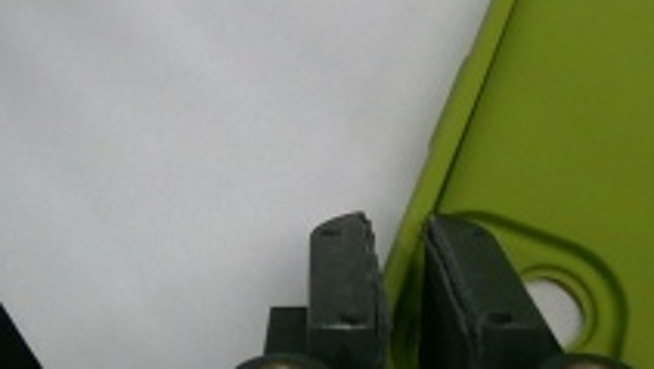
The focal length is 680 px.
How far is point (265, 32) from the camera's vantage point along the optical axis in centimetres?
14.0

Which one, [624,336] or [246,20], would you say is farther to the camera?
[246,20]

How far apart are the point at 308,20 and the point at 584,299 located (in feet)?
0.26

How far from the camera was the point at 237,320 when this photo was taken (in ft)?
0.37

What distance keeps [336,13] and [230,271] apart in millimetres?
60

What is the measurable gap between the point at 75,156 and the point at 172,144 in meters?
0.02

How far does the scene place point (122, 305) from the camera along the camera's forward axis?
0.371 feet

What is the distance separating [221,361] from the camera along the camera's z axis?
109 mm

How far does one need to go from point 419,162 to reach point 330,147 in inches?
0.79

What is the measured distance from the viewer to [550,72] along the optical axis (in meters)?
0.12

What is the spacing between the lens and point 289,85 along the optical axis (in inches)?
5.28

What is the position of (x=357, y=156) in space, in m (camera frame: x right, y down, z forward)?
(0.006, -0.005, 0.127)

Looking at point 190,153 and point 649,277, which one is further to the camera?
point 190,153

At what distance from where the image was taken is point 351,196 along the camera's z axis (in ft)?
0.40

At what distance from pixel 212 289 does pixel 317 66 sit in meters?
0.05

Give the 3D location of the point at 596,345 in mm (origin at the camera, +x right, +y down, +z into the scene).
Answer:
(38, 23, 94)

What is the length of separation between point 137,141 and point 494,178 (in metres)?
0.07

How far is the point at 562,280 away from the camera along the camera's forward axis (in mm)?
98

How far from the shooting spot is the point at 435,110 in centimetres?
12.3

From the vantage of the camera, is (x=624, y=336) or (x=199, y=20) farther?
(x=199, y=20)

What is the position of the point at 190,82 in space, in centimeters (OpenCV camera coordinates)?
(-2.7, -2.0, 13.4)
